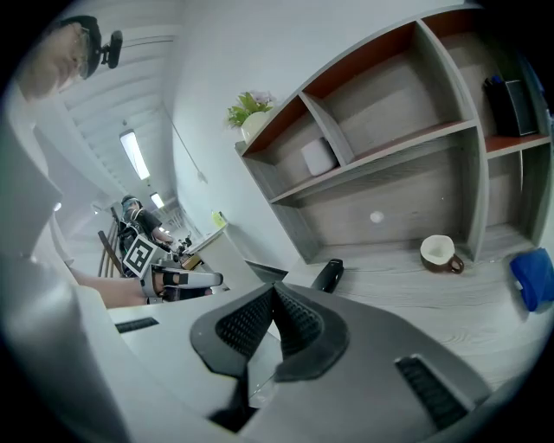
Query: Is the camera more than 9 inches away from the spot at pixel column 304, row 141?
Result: yes
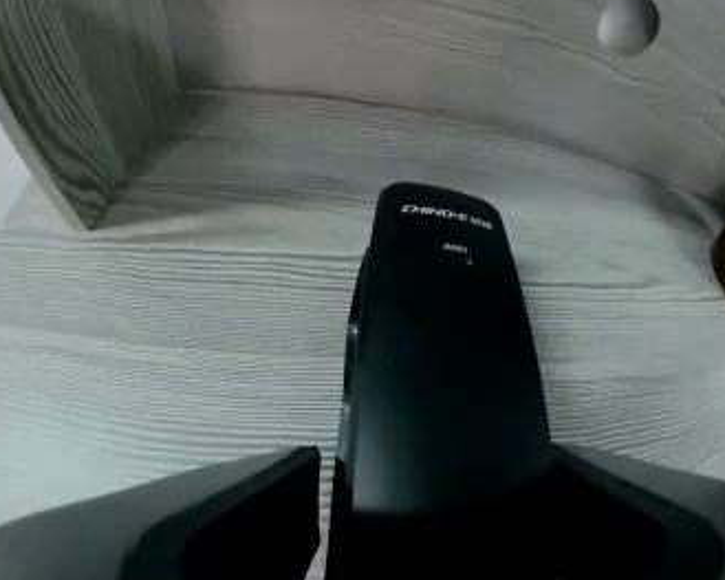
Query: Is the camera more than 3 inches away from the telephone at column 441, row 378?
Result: yes
